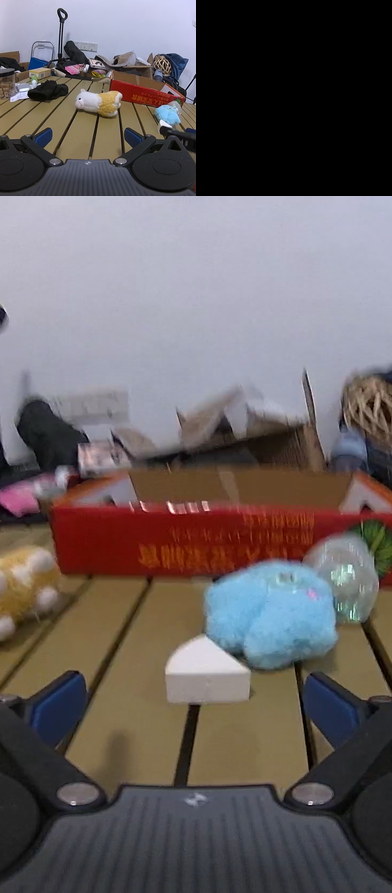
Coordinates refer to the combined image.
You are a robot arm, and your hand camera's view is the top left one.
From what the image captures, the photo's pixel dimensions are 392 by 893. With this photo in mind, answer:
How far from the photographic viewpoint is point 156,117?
33.7 cm

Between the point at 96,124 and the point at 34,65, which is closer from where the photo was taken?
the point at 96,124

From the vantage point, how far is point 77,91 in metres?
0.43

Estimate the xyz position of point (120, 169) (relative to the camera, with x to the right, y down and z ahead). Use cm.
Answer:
(1.3, 3.9, 5.2)

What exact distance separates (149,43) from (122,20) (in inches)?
14.17

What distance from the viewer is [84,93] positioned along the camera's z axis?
0.30m

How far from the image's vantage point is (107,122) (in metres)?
0.28

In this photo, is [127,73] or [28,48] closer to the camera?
[127,73]

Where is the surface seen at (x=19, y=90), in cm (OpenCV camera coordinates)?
(-29.7, -3.1, 35.1)

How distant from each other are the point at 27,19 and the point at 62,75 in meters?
1.06

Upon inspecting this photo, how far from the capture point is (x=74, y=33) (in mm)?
1014

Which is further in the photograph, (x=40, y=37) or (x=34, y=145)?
(x=40, y=37)

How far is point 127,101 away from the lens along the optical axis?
413mm

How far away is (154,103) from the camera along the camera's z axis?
39.8cm

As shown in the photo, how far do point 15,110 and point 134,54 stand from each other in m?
0.89

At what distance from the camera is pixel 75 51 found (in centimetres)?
97.1

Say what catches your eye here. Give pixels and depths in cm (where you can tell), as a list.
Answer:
- paper slip (18, 96): 31.2 cm
- wedge (163, 125)
- foil packet (22, 87): 37.6 cm
- black cloth (48, 92): 31.2 cm

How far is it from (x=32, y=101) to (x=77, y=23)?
1025 mm
